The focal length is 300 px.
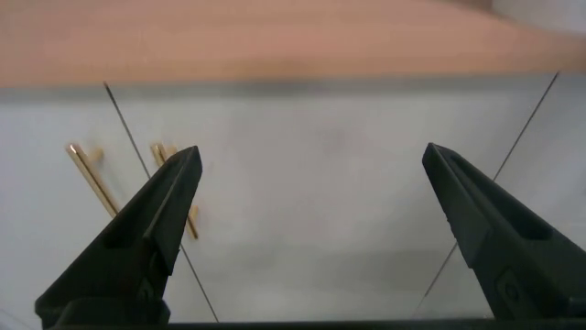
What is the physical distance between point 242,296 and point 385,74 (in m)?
0.489

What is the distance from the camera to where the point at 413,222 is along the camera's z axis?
40.3 cm

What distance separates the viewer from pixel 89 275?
68 mm

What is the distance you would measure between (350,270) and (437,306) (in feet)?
0.944

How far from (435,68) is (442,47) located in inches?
0.93

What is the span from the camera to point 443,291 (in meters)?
0.578

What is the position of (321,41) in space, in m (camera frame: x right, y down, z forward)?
(0.024, -0.106, 0.248)

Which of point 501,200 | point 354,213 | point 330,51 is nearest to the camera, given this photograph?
point 501,200

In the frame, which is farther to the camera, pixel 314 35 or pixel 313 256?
pixel 313 256

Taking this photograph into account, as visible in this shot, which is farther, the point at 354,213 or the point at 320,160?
the point at 354,213

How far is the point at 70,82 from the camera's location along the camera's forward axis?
234 mm

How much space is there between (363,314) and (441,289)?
0.586ft

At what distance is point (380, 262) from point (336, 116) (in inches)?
11.97

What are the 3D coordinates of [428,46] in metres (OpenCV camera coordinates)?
(0.113, -0.101, 0.244)

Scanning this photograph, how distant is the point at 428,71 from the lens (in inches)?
9.29

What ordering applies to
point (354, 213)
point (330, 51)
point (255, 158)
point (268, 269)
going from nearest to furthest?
point (330, 51), point (255, 158), point (354, 213), point (268, 269)

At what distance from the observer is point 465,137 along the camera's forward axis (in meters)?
0.301

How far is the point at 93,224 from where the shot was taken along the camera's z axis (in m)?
0.384

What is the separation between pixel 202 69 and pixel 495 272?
222 millimetres

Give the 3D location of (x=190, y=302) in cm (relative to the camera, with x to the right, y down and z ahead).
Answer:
(-20.1, 26.4, 57.3)

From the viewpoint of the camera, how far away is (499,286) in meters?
0.082

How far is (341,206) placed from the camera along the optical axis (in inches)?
14.72

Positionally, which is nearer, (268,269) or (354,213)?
(354,213)
